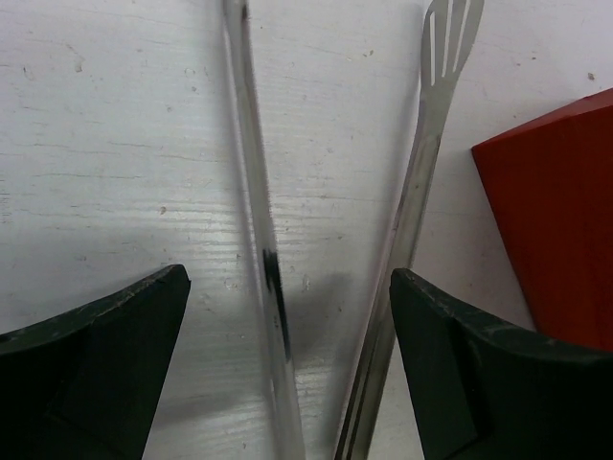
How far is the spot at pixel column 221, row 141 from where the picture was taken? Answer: Approximately 16.2 cm.
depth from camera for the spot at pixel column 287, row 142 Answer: Approximately 17.3 cm.
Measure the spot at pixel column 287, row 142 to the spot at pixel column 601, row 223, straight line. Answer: Approximately 14.5 cm.
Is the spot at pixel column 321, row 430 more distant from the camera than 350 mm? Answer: No.
